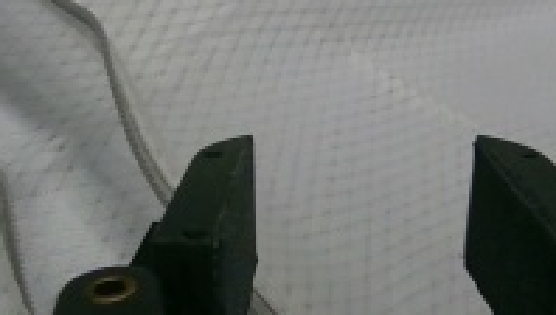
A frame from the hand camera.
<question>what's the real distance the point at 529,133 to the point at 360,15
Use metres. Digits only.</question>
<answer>0.081</answer>
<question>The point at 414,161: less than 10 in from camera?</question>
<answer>yes</answer>
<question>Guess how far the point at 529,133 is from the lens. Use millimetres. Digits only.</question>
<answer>233</answer>
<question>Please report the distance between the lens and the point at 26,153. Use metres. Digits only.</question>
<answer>0.171</answer>
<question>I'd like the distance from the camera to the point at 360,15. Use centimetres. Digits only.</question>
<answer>24.1</answer>
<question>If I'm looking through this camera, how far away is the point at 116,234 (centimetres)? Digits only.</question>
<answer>16.4</answer>
